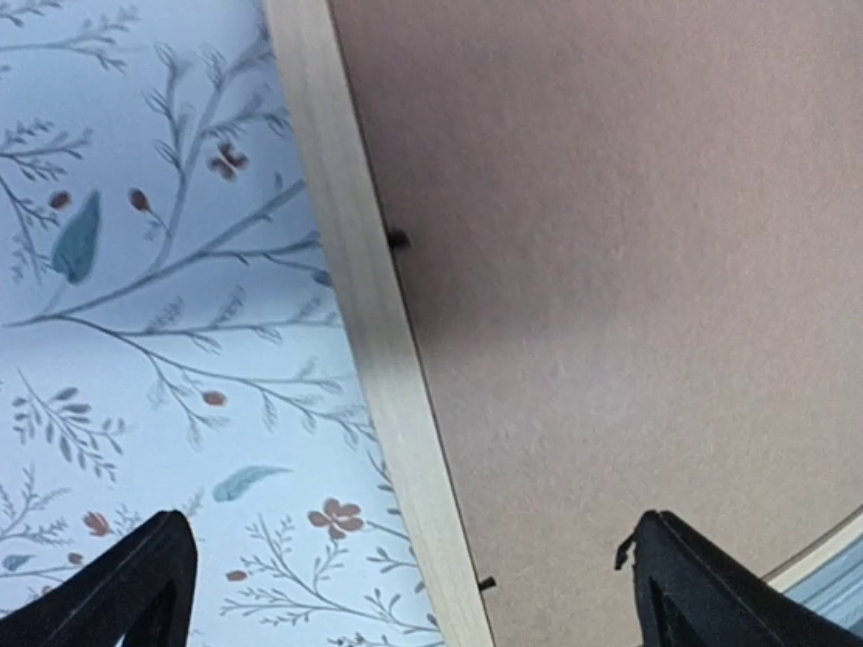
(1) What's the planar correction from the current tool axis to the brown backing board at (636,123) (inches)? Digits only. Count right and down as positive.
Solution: [3.1, -2.5]
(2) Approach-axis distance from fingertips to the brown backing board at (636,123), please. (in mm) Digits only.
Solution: 114
